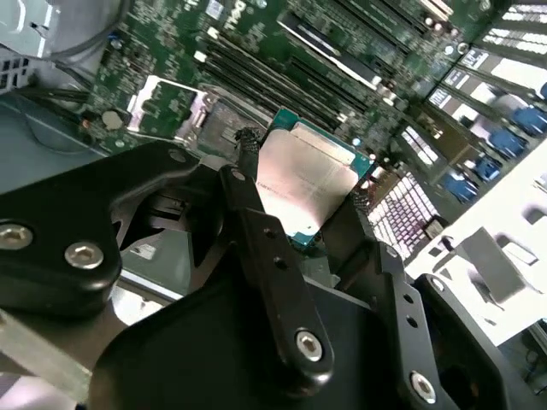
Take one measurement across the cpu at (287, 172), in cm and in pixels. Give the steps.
Real size ≈ 4.2 cm
Opposite edges: (259, 155), (340, 204)
Apparent size = √((340 - 259)² + (204 - 155)²) = 95 px
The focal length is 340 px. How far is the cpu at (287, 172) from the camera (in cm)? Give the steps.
Depth = focal length × real size / apparent size = 340 × 4.2 / 95 = 15.0 cm
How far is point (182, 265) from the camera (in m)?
0.307
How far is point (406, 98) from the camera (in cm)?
33.1
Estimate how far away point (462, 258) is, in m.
0.446
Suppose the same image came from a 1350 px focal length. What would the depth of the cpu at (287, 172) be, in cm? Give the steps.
Depth = focal length × real size / apparent size = 1350 × 4.2 / 95 = 59.7 cm
